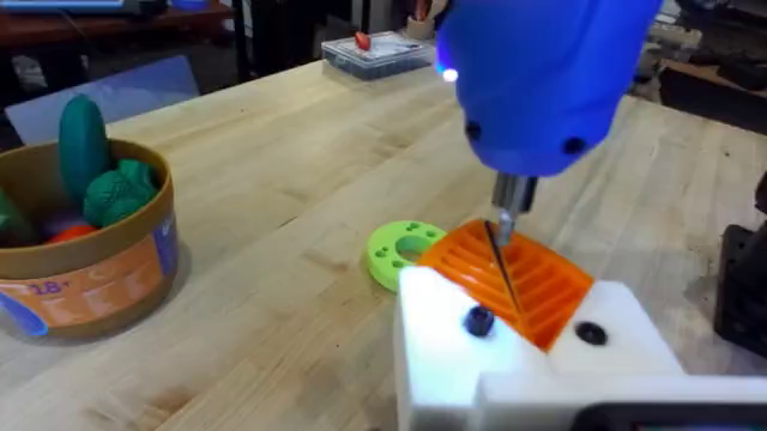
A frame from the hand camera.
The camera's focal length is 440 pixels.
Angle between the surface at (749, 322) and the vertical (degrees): 81°
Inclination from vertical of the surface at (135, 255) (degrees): 5°
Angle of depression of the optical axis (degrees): 37°
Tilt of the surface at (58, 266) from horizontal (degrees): 85°
